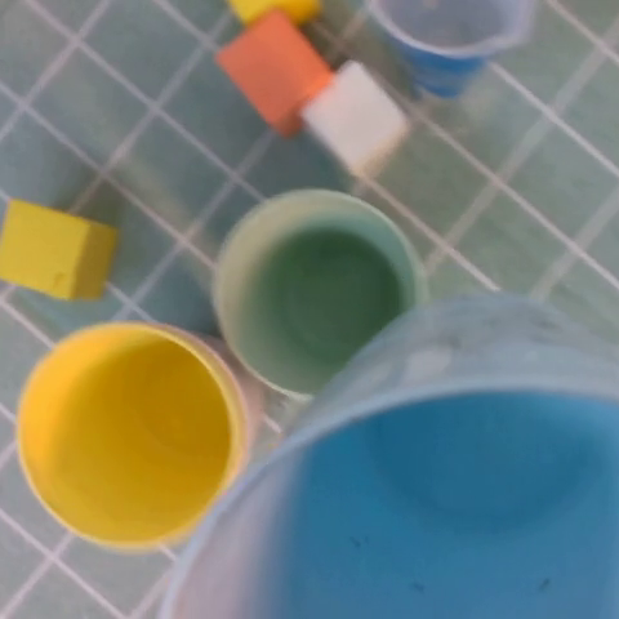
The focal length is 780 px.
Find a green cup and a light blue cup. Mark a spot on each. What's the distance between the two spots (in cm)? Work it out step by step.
Green cup: pixel (316, 270), depth ≈ 37.2 cm
Light blue cup: pixel (482, 26), depth ≈ 35.5 cm
Offset across the image ≈ 13.4 cm
Depth offset = 37.2 - 35.5 = 1.7 cm
Straight-line distance = √(offset across the image² + depth offset²) = √(13.4² + 1.7²) = 13.5 cm
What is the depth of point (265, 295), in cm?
34.9
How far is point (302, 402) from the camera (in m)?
0.376
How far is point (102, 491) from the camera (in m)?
0.298
